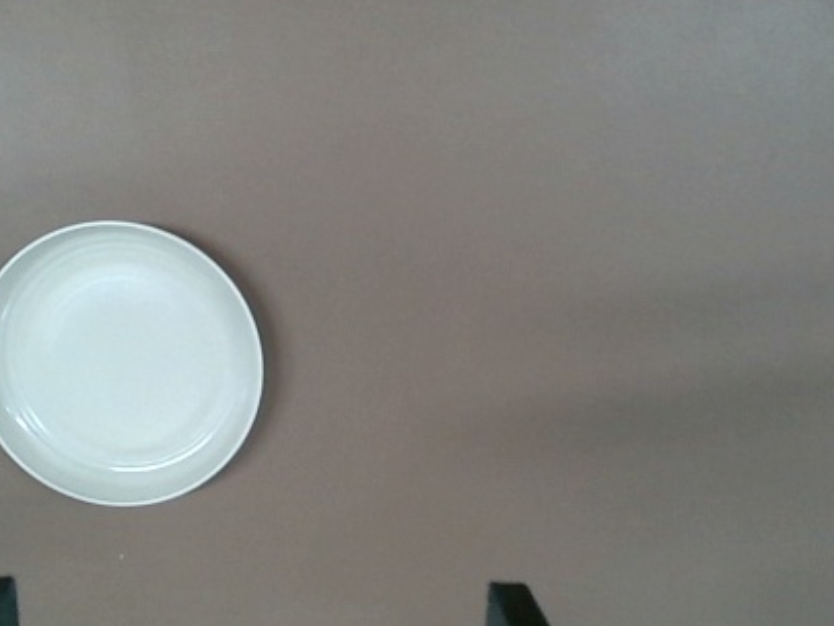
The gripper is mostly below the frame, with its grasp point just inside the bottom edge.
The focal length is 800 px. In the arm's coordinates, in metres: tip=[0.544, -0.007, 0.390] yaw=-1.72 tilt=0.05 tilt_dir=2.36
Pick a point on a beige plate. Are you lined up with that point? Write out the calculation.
Beige plate: pixel (116, 361)
Going straight down, the gripper lands at: (307, 309)
Error right in the image ≈ -0.132 m
Error up in the image ≈ -0.036 m
Image right, in the arm's axes = (cos(yaw), sin(yaw)) = (cos(-1.72), sin(-1.72)) = (-0.149, -0.989)
Image up, in the arm's axes = (-sin(yaw), cos(yaw)) = (0.989, -0.149)
Move = error right * image right + error up * image up = -0.132 * (-0.149, -0.989) + (-0.036) * (0.989, -0.149) = (-0.016, 0.136) m
Target = tip + move = (0.544, -0.007) + (-0.016, 0.136) = (0.528, 0.129) m
Length of the move = sqrt((-0.016)^2 + 0.136^2) = 0.137 m
Lined up (within 0.02 m)? 0.137 >= 0.02, so no
